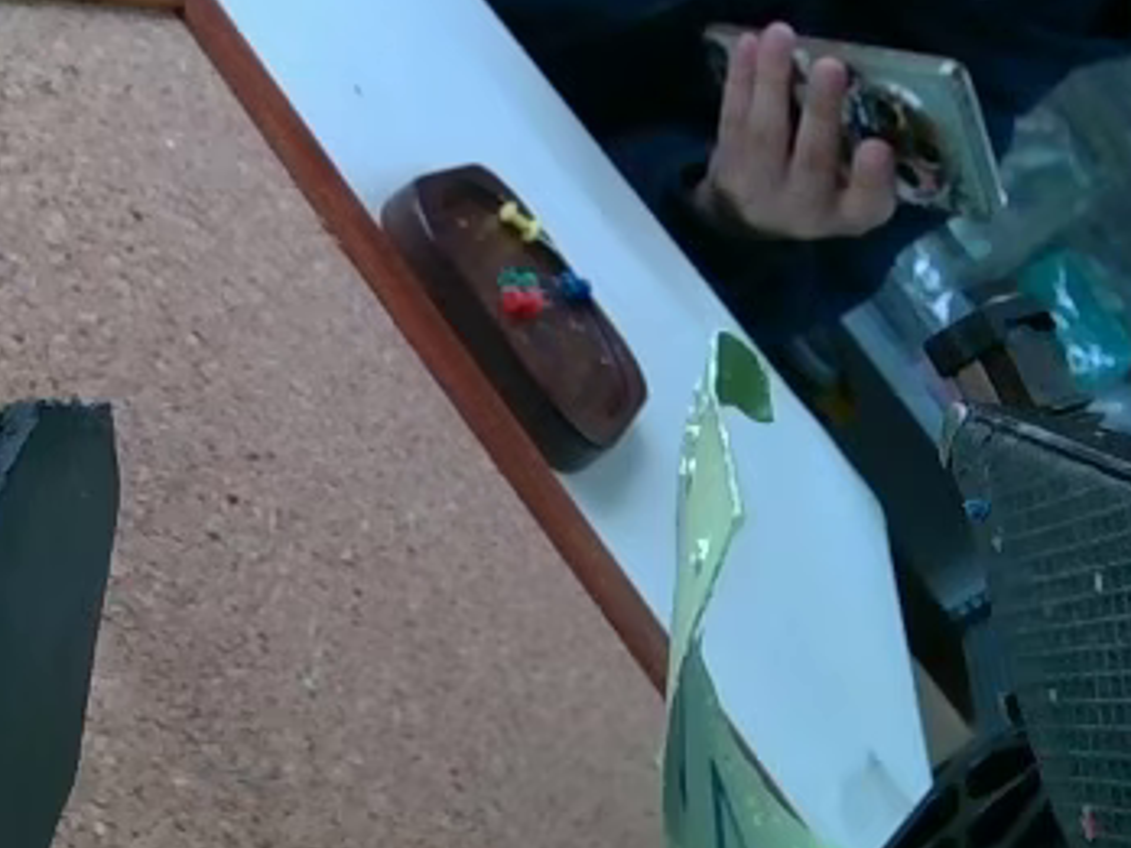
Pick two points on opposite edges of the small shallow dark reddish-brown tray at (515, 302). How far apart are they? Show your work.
Physical size ≈ 8.8 cm
Opposite edges: (424, 177), (615, 440)
Size in pixels = √((615 − 424)² + (440 − 177)²) = 325 px
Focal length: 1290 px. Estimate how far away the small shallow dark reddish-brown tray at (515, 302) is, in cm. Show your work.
Distance from the camera = focal length × physical size ÷ size in pixels = 1290 × 8.8 ÷ 325 = 34.9 cm
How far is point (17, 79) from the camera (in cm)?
21.7
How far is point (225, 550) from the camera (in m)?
0.187
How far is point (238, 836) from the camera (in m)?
0.156
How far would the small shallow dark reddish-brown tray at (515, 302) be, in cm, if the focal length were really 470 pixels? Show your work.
Distance from the camera = focal length × physical size ÷ size in pixels = 470 × 8.8 ÷ 325 = 12.7 cm
